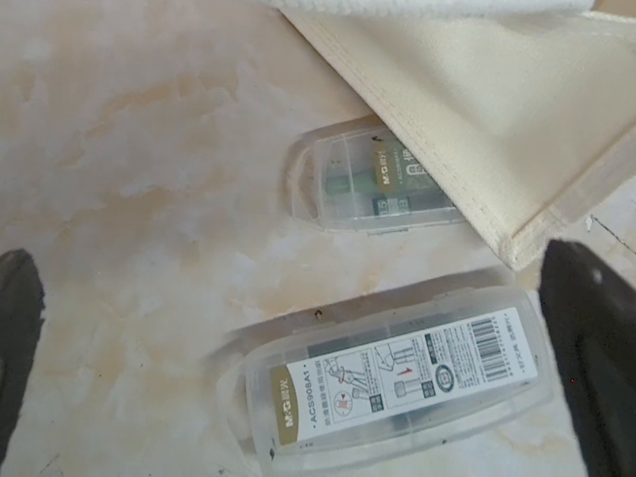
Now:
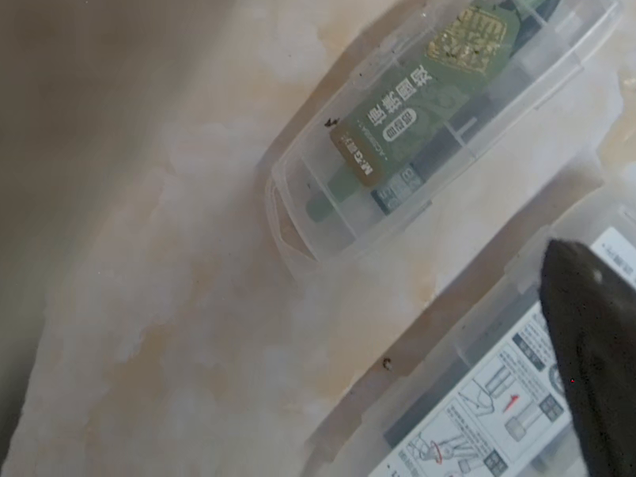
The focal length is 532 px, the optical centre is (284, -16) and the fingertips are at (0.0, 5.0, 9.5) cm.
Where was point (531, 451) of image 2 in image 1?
[402, 408]
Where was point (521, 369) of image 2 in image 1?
[421, 356]
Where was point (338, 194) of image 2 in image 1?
[357, 183]
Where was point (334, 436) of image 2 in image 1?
[256, 337]
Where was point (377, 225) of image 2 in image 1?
[365, 219]
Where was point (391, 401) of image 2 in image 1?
[319, 331]
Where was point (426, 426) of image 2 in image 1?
[343, 356]
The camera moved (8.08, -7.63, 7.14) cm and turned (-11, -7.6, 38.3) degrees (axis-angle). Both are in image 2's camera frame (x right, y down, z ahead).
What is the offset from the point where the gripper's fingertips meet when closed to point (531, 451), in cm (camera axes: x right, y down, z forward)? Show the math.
Same point in image 1: (402, 408)
Lens distortion: small
With the camera's turn undone = (402, 408) rotated by (11, 7.6, -38.3) degrees = (658, 117)
Shift in y = 117 - 451 = -334 px
Pixels from centre = 117 - (-16) = 133 px
Depth = (focal length · move down - pixels from centre · move ahead) / shift = (532 · (-7.63) - 133 · 7.14) / (-334) = (-4059.16 - 949.62) / (-334) = -5008.78 / (-334) = 15.0 cm
Right of the camera ≈ 7.0 cm
Down from the camera ≈ 12.4 cm
From the fingertips = (right, down, depth) - fingertips = (7.0, 12.4, 15.0) - (0.0, 5.0, 9.5) = (7.0, 7.4, 5.5) cm
Would closing now pinch that exact spot? no
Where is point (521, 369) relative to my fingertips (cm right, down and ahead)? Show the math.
Same point in image 1: (421, 356)
Lens distortion: small
With the camera's turn undone = (421, 356) rotated by (11, 7.6, -38.3) degrees = (648, 69)
Shift in y = 69 - 369 = -300 px
Pixels from centre = 69 - (-16) = 85 px
Depth = (focal length · move down - pixels from centre · move ahead) / shift = (532 · (-7.63) - 85 · 7.14) / (-300) = (-4059.16 - 606.9) / (-300) = -4666.06 / (-300) = 15.6 cm
Right of the camera ≈ 7.0 cm
Down from the camera ≈ 10.6 cm
From the fingertips = (right, down, depth) - fingertips = (7.0, 10.6, 15.6) - (0.0, 5.0, 9.5) = (7.0, 5.6, 6.1) cm
Would closing now pinch that exact spot? no
